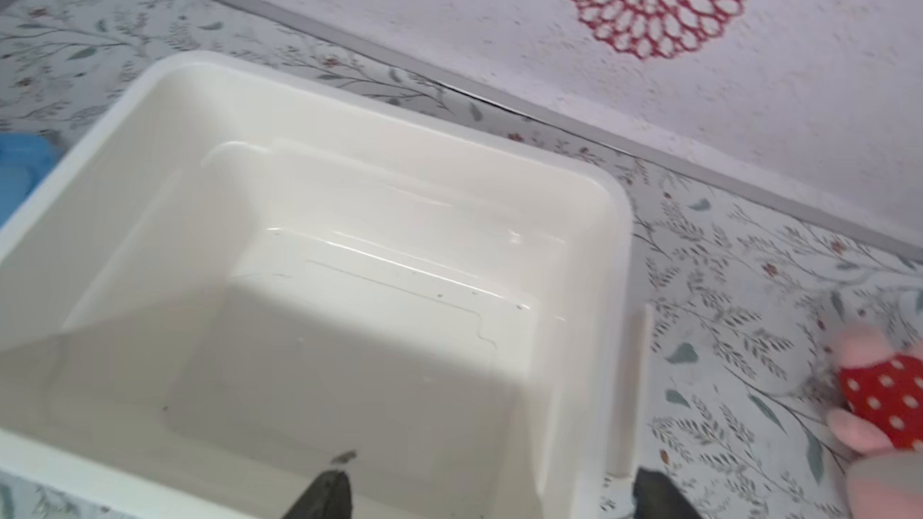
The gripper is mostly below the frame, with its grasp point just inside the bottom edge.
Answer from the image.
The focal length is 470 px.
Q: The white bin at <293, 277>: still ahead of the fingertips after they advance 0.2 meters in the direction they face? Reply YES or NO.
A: YES
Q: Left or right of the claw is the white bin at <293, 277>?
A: left
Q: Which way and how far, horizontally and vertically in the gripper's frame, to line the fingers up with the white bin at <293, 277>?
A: 0.176 meters left, then 0.142 meters down
